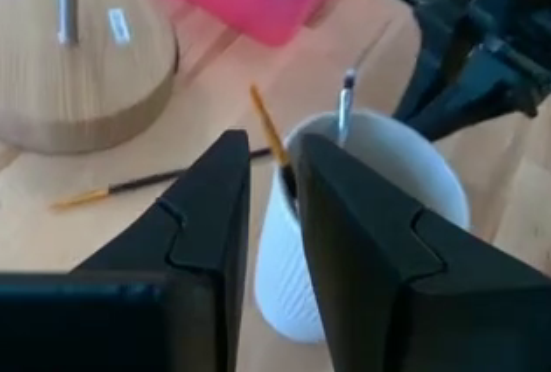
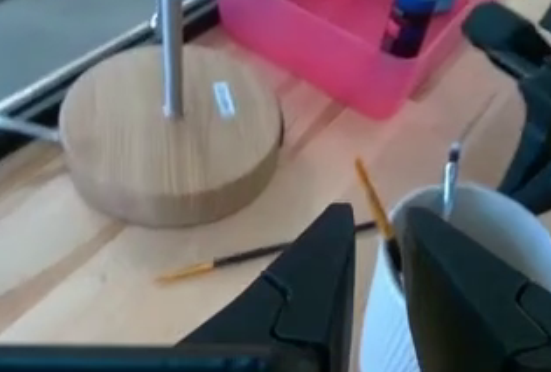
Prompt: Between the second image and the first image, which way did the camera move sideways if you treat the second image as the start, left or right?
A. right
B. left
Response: A. right

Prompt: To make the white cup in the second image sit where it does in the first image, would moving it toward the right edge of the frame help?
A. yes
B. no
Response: B. no

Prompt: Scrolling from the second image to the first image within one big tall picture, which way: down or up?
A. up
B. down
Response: B. down

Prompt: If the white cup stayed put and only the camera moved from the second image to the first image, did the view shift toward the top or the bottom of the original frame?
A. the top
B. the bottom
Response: B. the bottom

